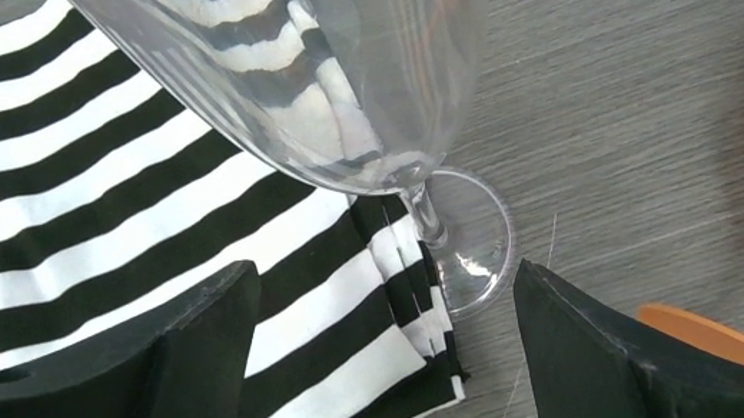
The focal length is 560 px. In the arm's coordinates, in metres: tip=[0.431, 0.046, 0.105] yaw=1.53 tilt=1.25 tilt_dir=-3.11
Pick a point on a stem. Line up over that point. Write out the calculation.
Stem: at (434, 234)
Going straight down, the gripper lands at: (424, 321)
Offset right in the picture ≈ 0.005 m
Offset up in the picture ≈ 0.033 m
Picture right, in the arm's axes = (cos(yaw), sin(yaw)) = (cos(1.53), sin(1.53)) = (0.041, 0.999)
Picture up, in the arm's axes = (-sin(yaw), cos(yaw)) = (-0.999, 0.041)
Move = offset right * picture right + offset up * picture up = 0.005 * (0.041, 0.999) + 0.033 * (-0.999, 0.041) = (-0.033, 0.006) m
Target = tip + move = (0.431, 0.046) + (-0.033, 0.006) = (0.398, 0.052) m
Distance to move = sqrt((-0.033)^2 + 0.006^2) = 0.034 m
Lined up before moving (within 0.02 m)? 0.034 >= 0.02, so no
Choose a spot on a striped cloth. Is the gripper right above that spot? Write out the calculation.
Striped cloth: at (106, 201)
Going straight down, the gripper lands at: (424, 321)
Offset right in the picture ≈ -0.154 m
Offset up in the picture ≈ 0.063 m
Picture right, in the arm's axes = (cos(yaw), sin(yaw)) = (cos(1.53), sin(1.53)) = (0.041, 0.999)
Picture up, in the arm's axes = (-sin(yaw), cos(yaw)) = (-0.999, 0.041)
Move = offset right * picture right + offset up * picture up = -0.154 * (0.041, 0.999) + 0.063 * (-0.999, 0.041) = (-0.069, -0.151) m
Target = tip + move = (0.431, 0.046) + (-0.069, -0.151) = (0.362, -0.105) m
Distance to move = sqrt((-0.069)^2 + (-0.151)^2) = 0.166 m
Lined up (within 0.02 m)? 0.166 >= 0.02, so no
